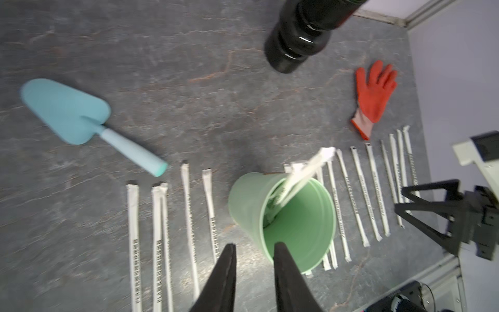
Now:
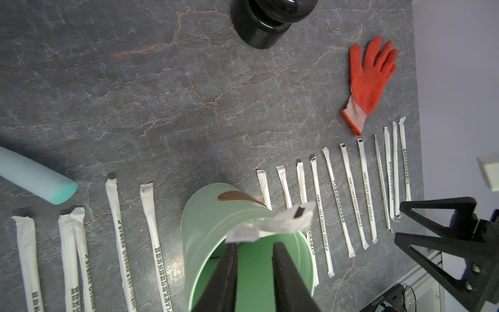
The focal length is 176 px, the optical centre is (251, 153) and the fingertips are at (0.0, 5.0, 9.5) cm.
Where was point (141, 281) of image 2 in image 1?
[200, 242]
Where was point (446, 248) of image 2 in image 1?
[431, 207]
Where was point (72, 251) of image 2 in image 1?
[158, 213]
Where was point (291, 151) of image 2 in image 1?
[311, 151]
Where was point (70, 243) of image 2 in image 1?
[158, 207]
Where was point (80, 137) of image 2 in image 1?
[167, 135]
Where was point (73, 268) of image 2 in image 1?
[159, 226]
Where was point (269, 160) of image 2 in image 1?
[293, 157]
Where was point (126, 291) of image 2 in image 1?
[190, 249]
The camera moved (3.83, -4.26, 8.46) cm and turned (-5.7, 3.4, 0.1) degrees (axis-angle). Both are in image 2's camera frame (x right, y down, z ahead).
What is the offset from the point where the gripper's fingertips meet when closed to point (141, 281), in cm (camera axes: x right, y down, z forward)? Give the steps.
In image 1: (200, 242)
Lens distortion: small
With the camera's turn undone = (200, 242) rotated by (5.7, -3.4, -0.1) degrees = (191, 223)
Disparity in y = 223 - 281 = -58 px
Pixels from centre = 223 - 153 = 70 px
Depth = (focal length * move down - pixels from centre * move ahead) / disparity = (176 * (-4.26) - 70 * 8.46) / (-58) = (-749.76 - 592.2) / (-58) = -1341.96 / (-58) = 23.1 cm
Right of the camera: about -14.5 cm
Down from the camera: about 15.7 cm
Offset = (right, down, depth) - fingertips = (-14.5, 15.7, 23.1) - (0.0, 5.0, 9.5) = (-14.5, 10.7, 13.6) cm
If I closed now, would that point be between the fingertips? no
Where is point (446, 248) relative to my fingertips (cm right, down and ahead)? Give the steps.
In image 1: (431, 207)
Lens distortion: small
With the camera's turn undone = (431, 207) rotated by (5.7, -3.4, -0.1) degrees = (407, 186)
Disparity in y = 186 - 248 = -62 px
Pixels from centre = 186 - 153 = 33 px
Depth = (focal length * move down - pixels from centre * move ahead) / disparity = (176 * (-4.26) - 33 * 8.46) / (-62) = (-749.76 - 279.18) / (-62) = -1028.94 / (-62) = 16.6 cm
Right of the camera: about 18.5 cm
Down from the camera: about 8.4 cm
Offset = (right, down, depth) - fingertips = (18.5, 8.4, 16.6) - (0.0, 5.0, 9.5) = (18.5, 3.4, 7.1) cm
If I closed now, would that point be between the fingertips? no
